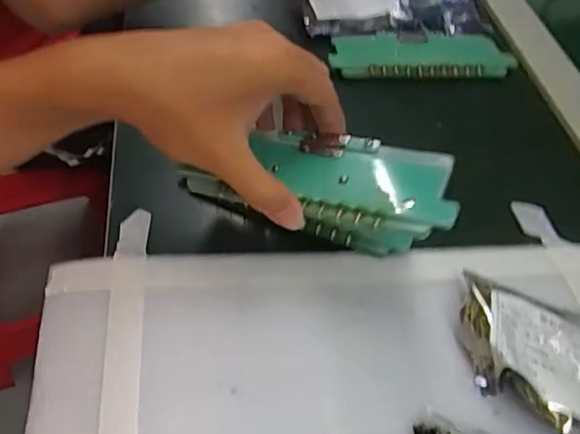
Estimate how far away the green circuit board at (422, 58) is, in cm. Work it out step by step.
Edge pixels: (328, 58), (514, 58)
Physical span ≈ 16.0 cm
Apparent span = 514 - 328 = 186 px
Focal length ≈ 590 px
Distance = focal length · physical span / apparent span = 590 · 16.0 / 186 = 50.8 cm
